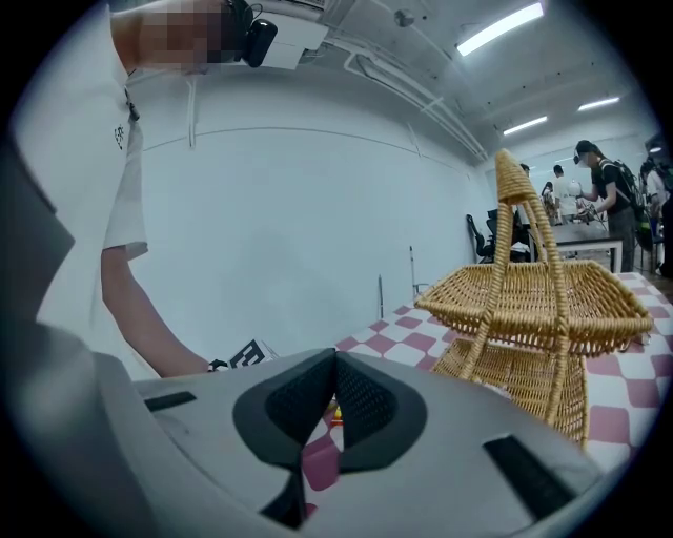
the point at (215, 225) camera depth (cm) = 81.8
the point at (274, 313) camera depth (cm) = 96.6
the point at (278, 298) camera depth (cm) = 97.9
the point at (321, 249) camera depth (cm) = 112.2
